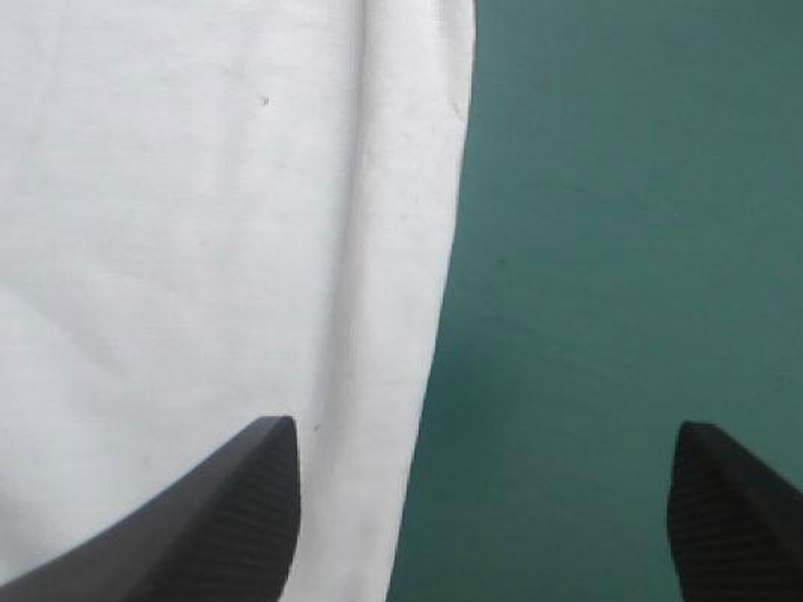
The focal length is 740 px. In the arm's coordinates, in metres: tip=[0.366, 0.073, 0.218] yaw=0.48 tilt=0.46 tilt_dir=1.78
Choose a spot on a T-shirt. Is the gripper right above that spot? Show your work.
T-shirt: at (234, 125)
Spot straight below the gripper: (426, 401)
Error right in the picture ≈ -0.069 m
Error up in the picture ≈ 0.092 m
Picture right, in the arm's axes = (cos(yaw), sin(yaw)) = (cos(0.48), sin(0.48)) = (0.887, 0.462)
Picture up, in the arm's axes = (-sin(yaw), cos(yaw)) = (-0.462, 0.887)
Move = error right × picture right + error up × picture up = -0.069 × (0.887, 0.462) + 0.092 × (-0.462, 0.887) = (-0.104, 0.050) m
New position = tip + move = (0.366, 0.073) + (-0.104, 0.050) = (0.262, 0.123) m
Length of the move = √((-0.104)² + 0.050²) = 0.115 m
Lined up (within 0.02 m)? 0.115 ≥ 0.02, so no
